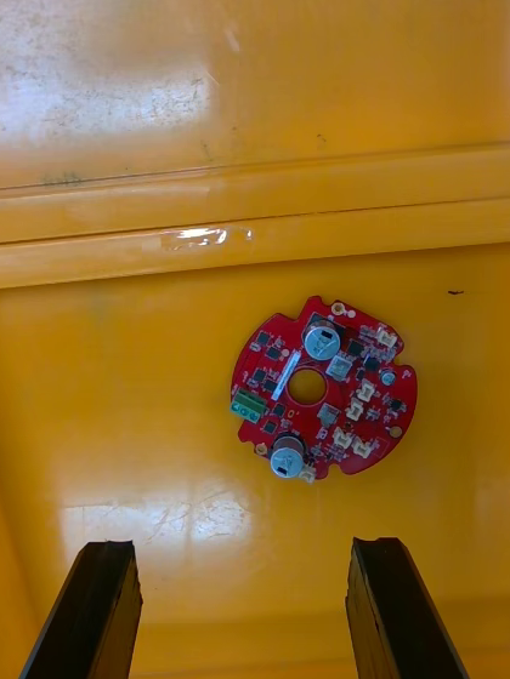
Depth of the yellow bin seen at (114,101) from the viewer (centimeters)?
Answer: 20.6
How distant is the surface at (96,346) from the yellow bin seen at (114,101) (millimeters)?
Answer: 116
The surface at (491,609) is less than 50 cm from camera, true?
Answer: yes
